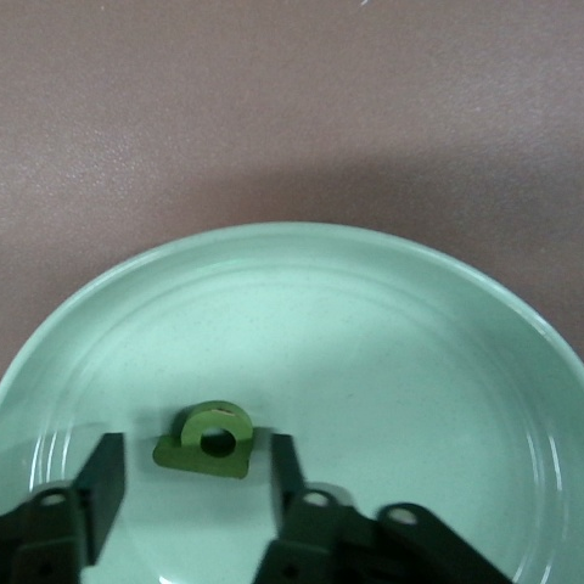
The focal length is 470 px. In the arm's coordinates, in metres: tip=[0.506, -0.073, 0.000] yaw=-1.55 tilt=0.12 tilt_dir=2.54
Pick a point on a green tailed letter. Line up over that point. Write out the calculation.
Green tailed letter: at (207, 439)
Going straight down, the gripper lands at: (196, 471)
Gap right in the image ≈ 0.004 m
Gap up in the image ≈ 0.015 m
Image right, in the arm's axes = (cos(yaw), sin(yaw)) = (cos(-1.55), sin(-1.55)) = (0.021, -1.000)
Image up, in the arm's axes = (-sin(yaw), cos(yaw)) = (1.000, 0.021)
Move = gap right × image right + gap up × image up = 0.004 × (0.021, -1.000) + 0.015 × (1.000, 0.021) = (0.015, -0.004) m
New position = tip + move = (0.506, -0.073) + (0.015, -0.004) = (0.521, -0.077) m
Distance to move = √(0.015² + (-0.004)²) = 0.016 m
Lined up already (within 0.02 m)? 0.016 < 0.02, so yes
